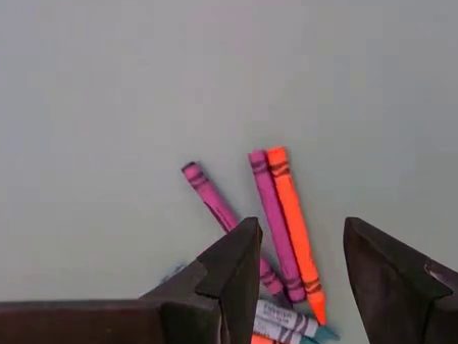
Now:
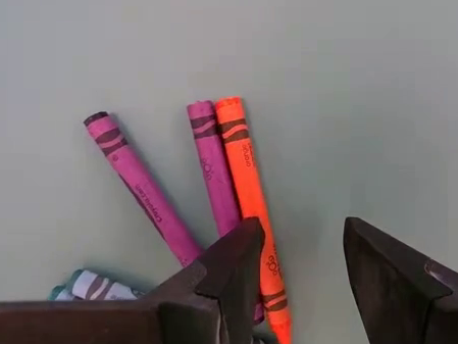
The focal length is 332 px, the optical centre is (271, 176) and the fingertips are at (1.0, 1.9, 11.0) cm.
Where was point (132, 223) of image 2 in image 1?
[211, 234]
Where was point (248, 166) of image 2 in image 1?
[291, 192]
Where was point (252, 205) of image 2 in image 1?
[293, 218]
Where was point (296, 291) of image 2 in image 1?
[328, 279]
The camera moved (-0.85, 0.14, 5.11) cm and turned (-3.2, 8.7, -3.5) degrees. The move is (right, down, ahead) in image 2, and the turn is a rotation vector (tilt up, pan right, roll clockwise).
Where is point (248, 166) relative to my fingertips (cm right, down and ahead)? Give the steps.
Match in image 1: (291, 192)
Lens distortion: small
Corrected for the turn = (291, 192) rotated by (3.2, -8.7, 3.5) degrees = (240, 173)
Disparity in x = 240 - 248 = -8 px, too small to triangulate
Estimated depth ≈ 10.9 cm
Right of the camera = (x - centre x) * depth / focal length = (248 - 271) * 10.9 / 332 = -0.8 cm
Down from the camera = (y - centre y) * depth / focal length = (166 - 176) * 10.9 / 332 = -0.3 cm
Offset = (right, down, depth) - fingertips = (-0.8, -0.3, 10.9) - (1.0, 1.9, 11.0) = (-1.8, -2.2, -0.1) cm
Is that point where the fingertips would close? no
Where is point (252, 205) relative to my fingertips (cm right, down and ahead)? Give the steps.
Match in image 1: (293, 218)
Lens distortion: small
Corrected for the turn = (293, 218) rotated by (3.2, -8.7, 3.5) degrees = (240, 199)
Disparity in x = 240 - 252 = -12 px
Pixels from centre = 240 - 271 = -31 px
Depth = (focal length * move right - pixels from centre * move ahead) / disparity = (332 * (-0.85) - (-31) * 5.11) / (-12) = (-282.2 - (-158.41)) / (-12) = -123.79 / (-12) = 10.3 cm
Right of the camera = (x - centre x) * depth / focal length = (252 - 271) * 10.3 / 332 = -0.6 cm
Down from the camera = (y - centre y) * depth / focal length = (205 - 176) * 10.3 / 332 = 0.9 cm
Offset = (right, down, depth) - fingertips = (-0.6, 0.9, 10.3) - (1.0, 1.9, 11.0) = (-1.6, -1.0, -0.7) cm
Is that point where the fingertips would close? maybe
